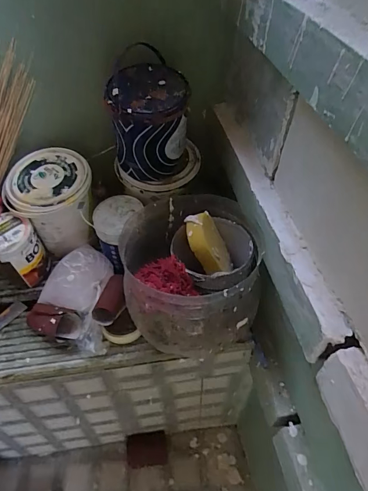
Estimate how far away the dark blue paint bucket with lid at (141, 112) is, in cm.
68.7
